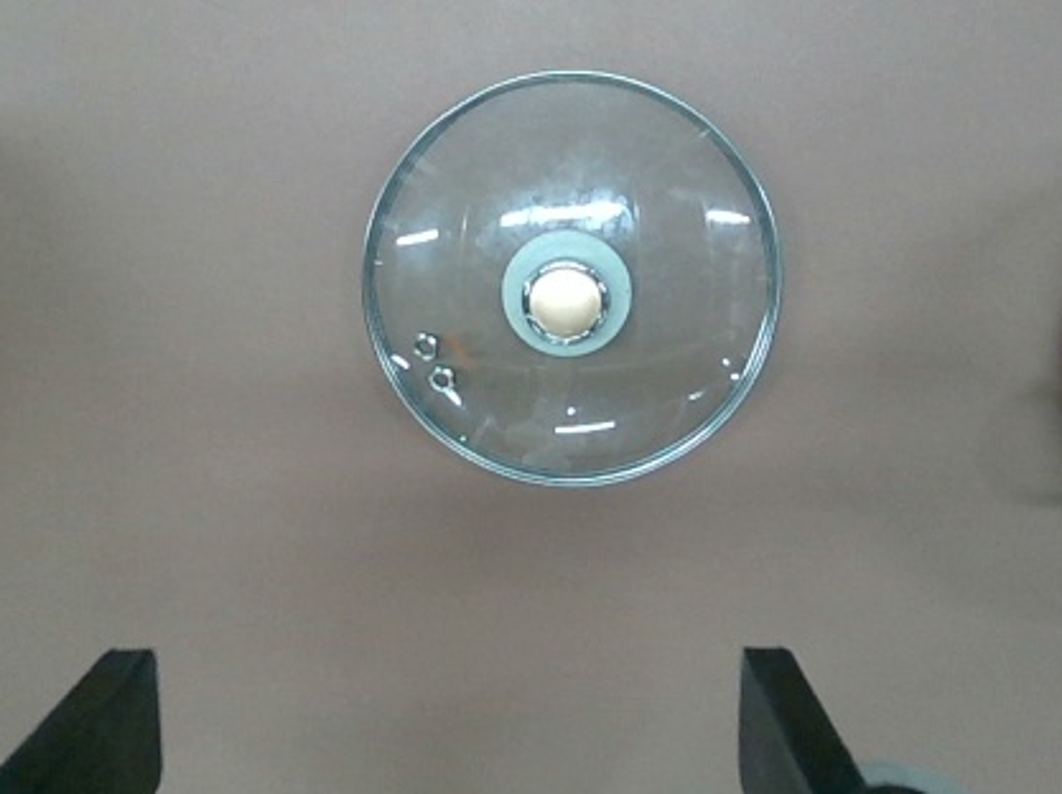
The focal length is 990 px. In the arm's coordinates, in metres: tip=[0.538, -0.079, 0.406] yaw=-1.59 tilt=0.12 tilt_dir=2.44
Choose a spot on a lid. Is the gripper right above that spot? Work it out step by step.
Lid: pixel (571, 243)
Where the gripper would land: (549, 282)
Offset right in the picture ≈ 0.013 m
Offset up in the picture ≈ 0.020 m
Picture right, in the arm's axes = (cos(yaw), sin(yaw)) = (cos(-1.59), sin(-1.59)) = (-0.019, -1.000)
Picture up, in the arm's axes = (-sin(yaw), cos(yaw)) = (1.000, -0.019)
Move = offset right × picture right + offset up × picture up = 0.013 × (-0.019, -1.000) + 0.020 × (1.000, -0.019) = (0.020, -0.013) m
Goal = tip + move = (0.538, -0.079) + (0.020, -0.013) = (0.558, -0.092) m
Length of the move = √(0.020² + (-0.013)²) = 0.024 m
Lined up (within 0.02 m)? 0.024 ≥ 0.02, so no
